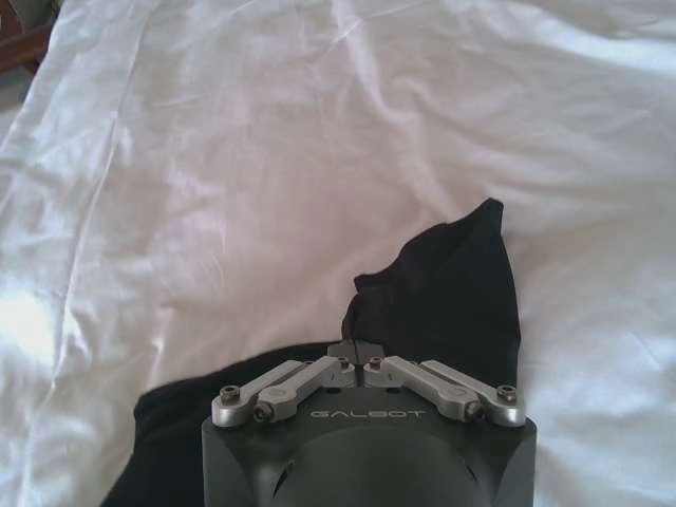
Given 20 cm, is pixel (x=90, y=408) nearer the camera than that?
no
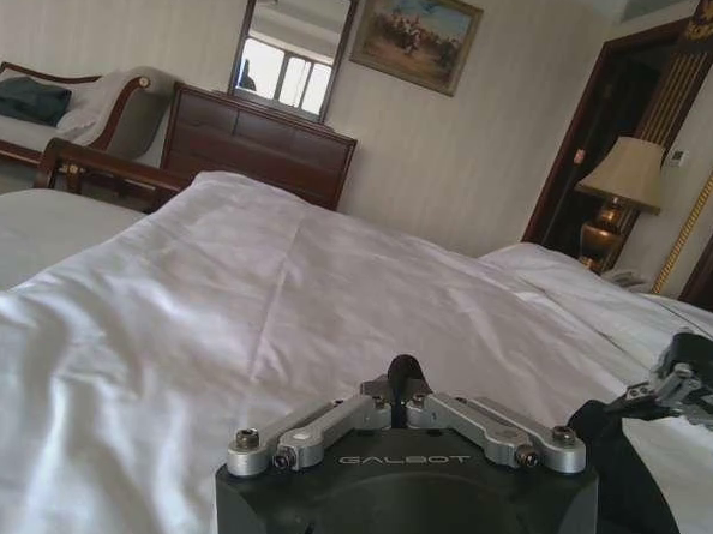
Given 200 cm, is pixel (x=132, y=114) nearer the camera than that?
no
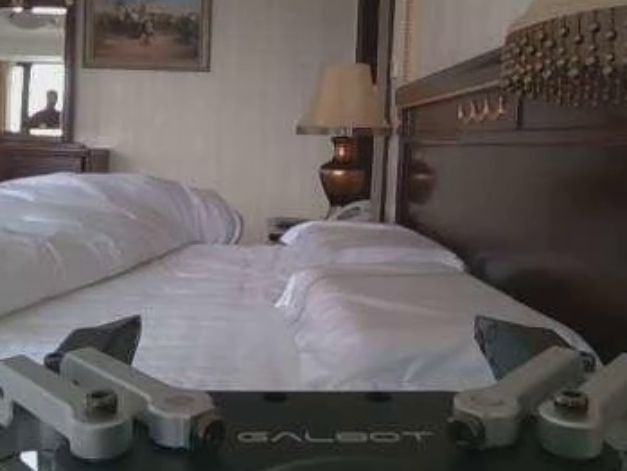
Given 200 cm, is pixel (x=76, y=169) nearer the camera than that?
no
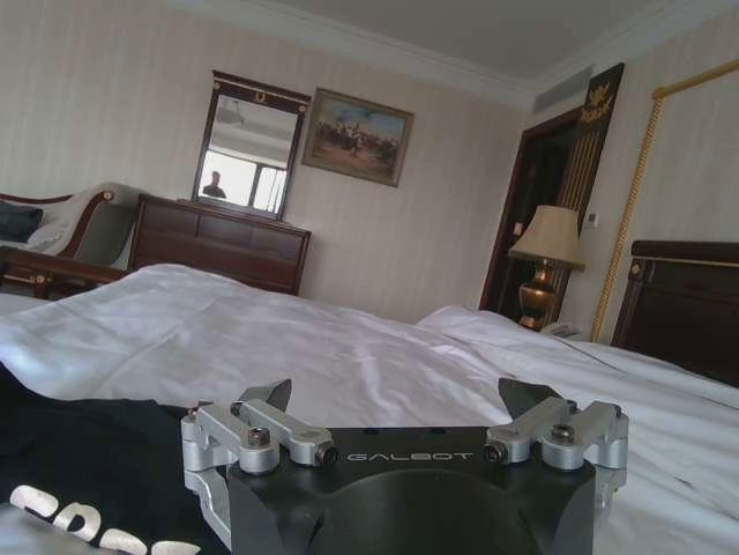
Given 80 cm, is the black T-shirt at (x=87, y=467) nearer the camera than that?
yes
